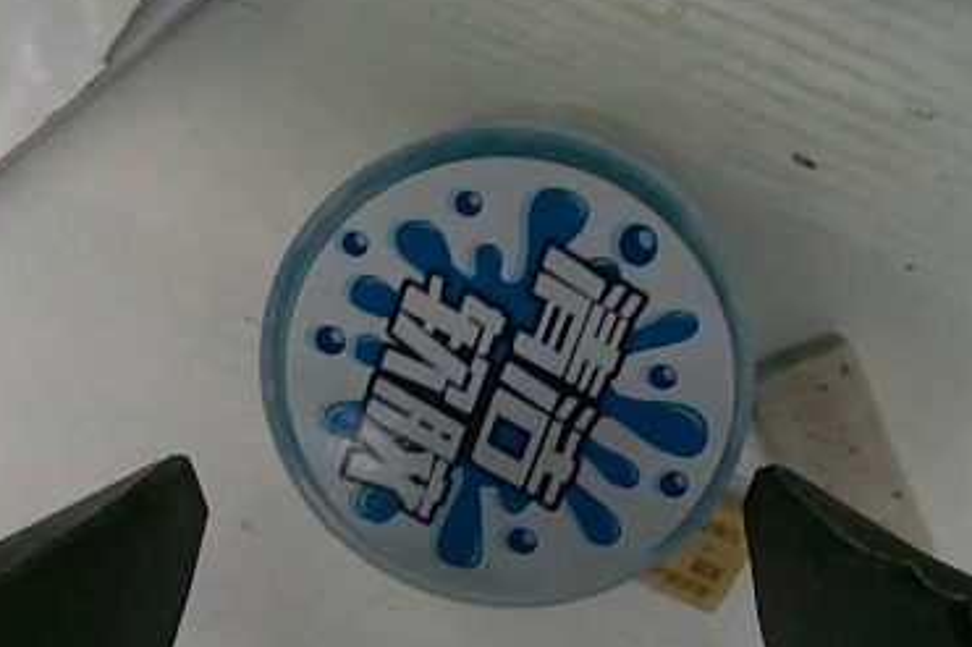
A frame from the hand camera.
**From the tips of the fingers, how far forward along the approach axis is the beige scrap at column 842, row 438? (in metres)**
0.029 metres

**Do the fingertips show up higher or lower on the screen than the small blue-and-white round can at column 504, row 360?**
Lower

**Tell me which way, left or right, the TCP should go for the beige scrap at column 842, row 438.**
Right

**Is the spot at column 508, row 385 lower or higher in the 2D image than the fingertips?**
Higher

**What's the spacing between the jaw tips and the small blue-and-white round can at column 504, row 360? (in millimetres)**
27 millimetres

